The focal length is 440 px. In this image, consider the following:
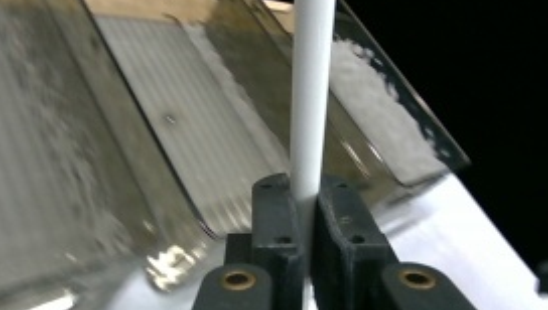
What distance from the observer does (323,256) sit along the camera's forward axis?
0.288 ft

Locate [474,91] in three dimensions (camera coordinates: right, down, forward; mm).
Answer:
(297, -93, 659)

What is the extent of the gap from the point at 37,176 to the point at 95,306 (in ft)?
0.288

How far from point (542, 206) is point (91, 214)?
0.606 meters

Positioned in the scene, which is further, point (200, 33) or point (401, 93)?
point (401, 93)

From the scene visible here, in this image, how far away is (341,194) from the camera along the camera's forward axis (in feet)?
0.316

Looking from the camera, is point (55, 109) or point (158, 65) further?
point (158, 65)

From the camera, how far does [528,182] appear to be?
62.3cm

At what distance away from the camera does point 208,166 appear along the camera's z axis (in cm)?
34.4

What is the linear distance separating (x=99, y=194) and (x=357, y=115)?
354mm

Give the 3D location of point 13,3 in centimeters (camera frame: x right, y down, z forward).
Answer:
(-16.8, -9.8, 28.2)

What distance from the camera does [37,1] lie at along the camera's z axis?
254 millimetres

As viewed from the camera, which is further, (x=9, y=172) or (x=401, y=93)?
(x=401, y=93)

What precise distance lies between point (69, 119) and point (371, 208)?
9.38 inches

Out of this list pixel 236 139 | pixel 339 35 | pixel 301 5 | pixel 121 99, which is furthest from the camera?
pixel 339 35

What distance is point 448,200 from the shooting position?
0.533 m

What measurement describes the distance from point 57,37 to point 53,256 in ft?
0.400

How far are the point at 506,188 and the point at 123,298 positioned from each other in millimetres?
586

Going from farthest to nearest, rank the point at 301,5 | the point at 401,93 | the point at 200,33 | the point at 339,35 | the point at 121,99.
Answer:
the point at 339,35
the point at 401,93
the point at 200,33
the point at 121,99
the point at 301,5

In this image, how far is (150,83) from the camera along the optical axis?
1.197 ft

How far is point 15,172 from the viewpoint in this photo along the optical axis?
25.2 cm

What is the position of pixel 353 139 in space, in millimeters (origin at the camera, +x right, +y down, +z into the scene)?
(62, -11, 347)

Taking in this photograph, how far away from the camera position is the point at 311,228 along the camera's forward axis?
9.7 cm
